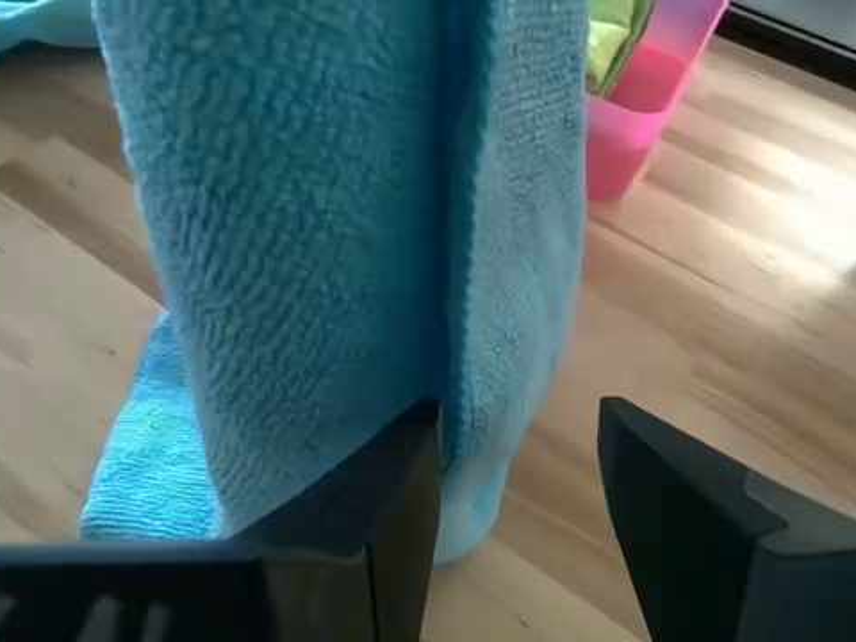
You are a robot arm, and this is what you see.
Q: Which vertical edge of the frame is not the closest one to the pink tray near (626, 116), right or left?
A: left
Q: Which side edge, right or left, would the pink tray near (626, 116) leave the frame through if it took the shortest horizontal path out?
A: right
